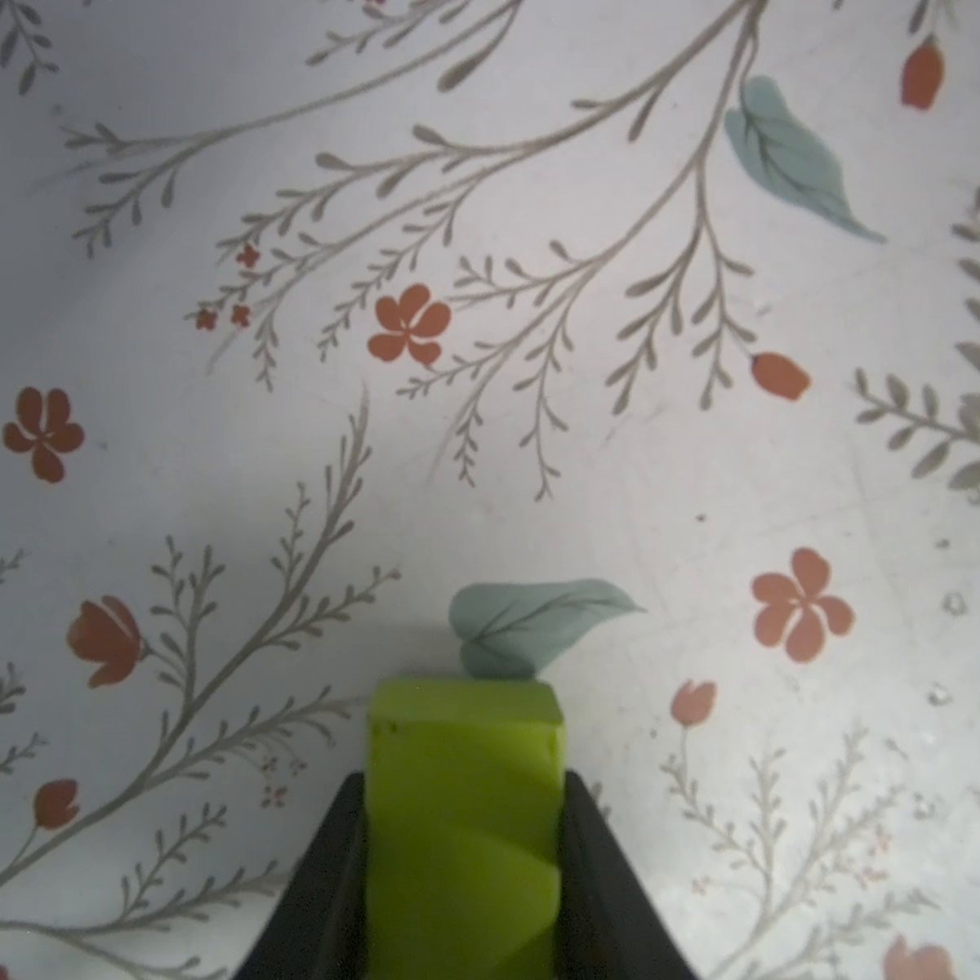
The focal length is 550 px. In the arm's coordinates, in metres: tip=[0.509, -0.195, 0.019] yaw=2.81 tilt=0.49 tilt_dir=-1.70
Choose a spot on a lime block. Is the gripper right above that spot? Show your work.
Lime block: pixel (466, 857)
Where the gripper would land: (455, 799)
Offset right in the image ≈ 0.003 m
Offset up in the image ≈ -0.001 m
Image right, in the arm's axes = (cos(yaw), sin(yaw)) = (cos(2.81), sin(2.81)) = (-0.946, 0.326)
Image up, in the arm's axes = (-sin(yaw), cos(yaw)) = (-0.326, -0.946)
Move = offset right × image right + offset up × image up = 0.003 × (-0.946, 0.326) + (-0.001) × (-0.326, -0.946) = (-0.003, 0.002) m
Goal = tip + move = (0.509, -0.195) + (-0.003, 0.002) = (0.506, -0.193) m
Distance to move = √((-0.003)² + 0.002²) = 0.004 m
Lined up (within 0.02 m)? 0.004 < 0.02, so yes
